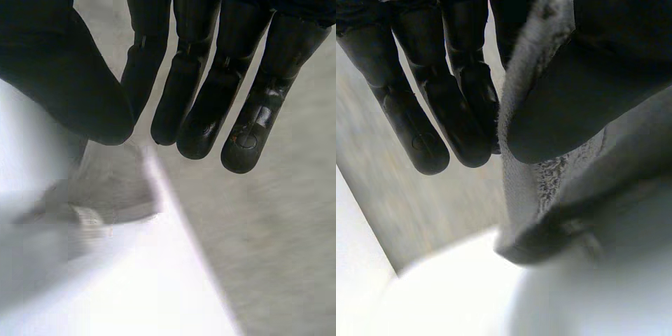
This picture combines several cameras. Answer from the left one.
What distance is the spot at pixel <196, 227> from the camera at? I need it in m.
About 0.585 meters from the camera.
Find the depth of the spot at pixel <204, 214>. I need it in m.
0.589 meters from the camera.
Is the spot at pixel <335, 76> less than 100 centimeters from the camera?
Yes.
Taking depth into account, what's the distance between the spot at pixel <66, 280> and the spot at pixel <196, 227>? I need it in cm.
Best guess: 33.5 centimeters.
